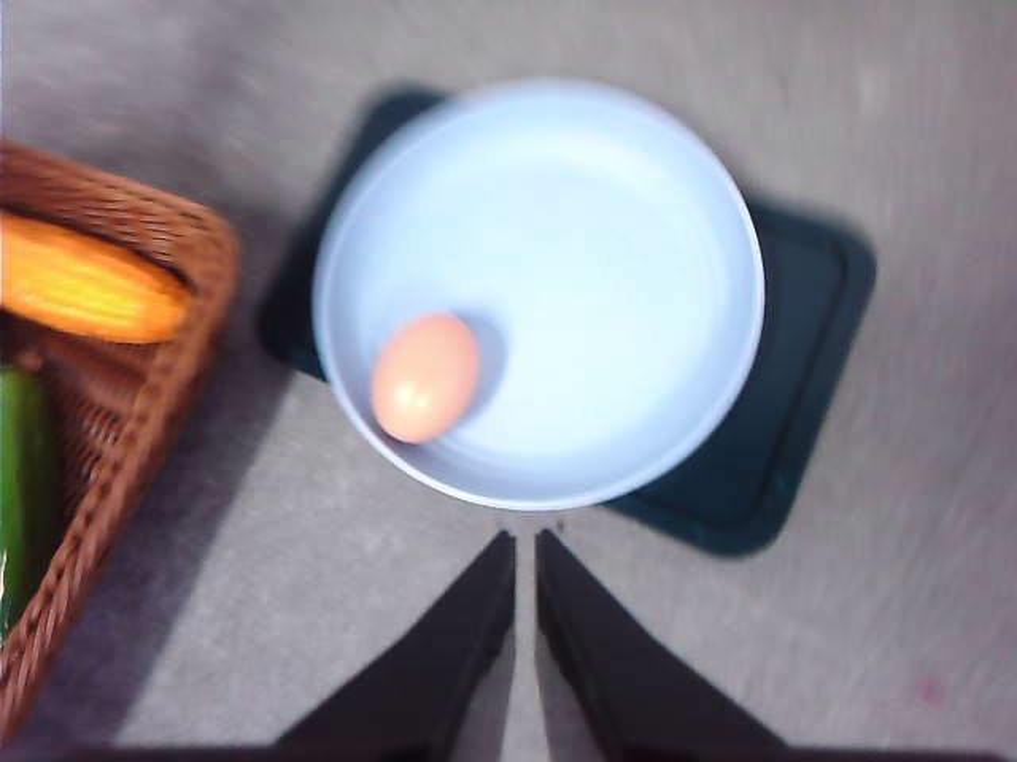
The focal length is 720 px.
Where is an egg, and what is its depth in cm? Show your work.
Position in the image: (425, 377)
Edges: (425, 315), (425, 440)
Span in pixels = 440 − 315 = 125 px
Physical span ≈ 5.5 cm
Depth = focal length × physical span ÷ span in pixels = 720 × 5.5 ÷ 125 = 31.7 cm
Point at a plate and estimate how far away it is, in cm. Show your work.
Position in the image: (556, 213)
Edges: (313, 295), (761, 295)
Span in pixels = 761 − 313 = 448 px
Physical span ≈ 20.0 cm
Depth = focal length × physical span ÷ span in pixels = 720 × 20.0 ÷ 448 = 32.1 cm
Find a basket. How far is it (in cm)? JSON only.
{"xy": [121, 396], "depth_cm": 35.6}
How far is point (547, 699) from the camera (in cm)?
10.1
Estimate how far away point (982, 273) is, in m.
0.331
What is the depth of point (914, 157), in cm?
35.0
